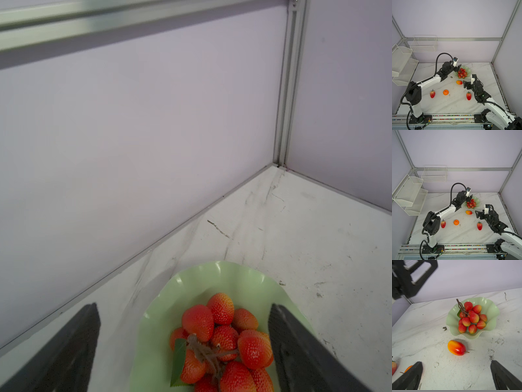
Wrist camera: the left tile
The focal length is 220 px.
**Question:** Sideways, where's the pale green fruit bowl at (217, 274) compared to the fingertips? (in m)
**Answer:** right: 0.05 m

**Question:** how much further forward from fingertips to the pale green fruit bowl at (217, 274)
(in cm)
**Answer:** 20 cm

